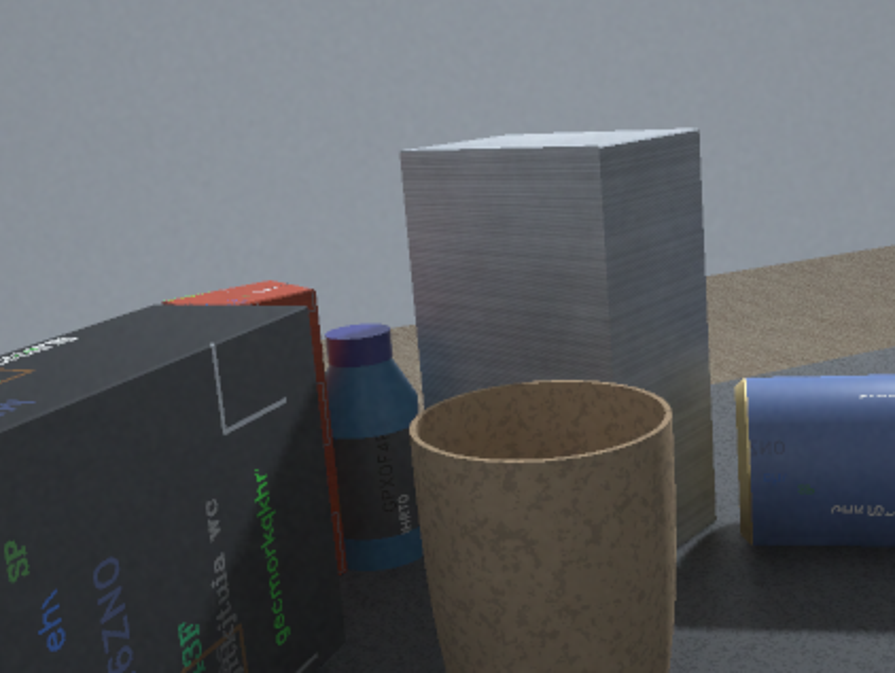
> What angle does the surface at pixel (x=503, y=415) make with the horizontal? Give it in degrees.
90
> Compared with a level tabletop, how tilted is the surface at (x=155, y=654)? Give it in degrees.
90
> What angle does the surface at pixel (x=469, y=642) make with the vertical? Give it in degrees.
5
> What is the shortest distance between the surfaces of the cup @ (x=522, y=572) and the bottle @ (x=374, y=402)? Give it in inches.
3.7
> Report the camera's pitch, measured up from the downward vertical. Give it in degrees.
77
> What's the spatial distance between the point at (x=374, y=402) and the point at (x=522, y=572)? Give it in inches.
6.9
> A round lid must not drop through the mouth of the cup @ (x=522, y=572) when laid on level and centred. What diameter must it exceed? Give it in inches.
3.3
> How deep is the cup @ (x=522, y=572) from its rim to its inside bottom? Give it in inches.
4.0
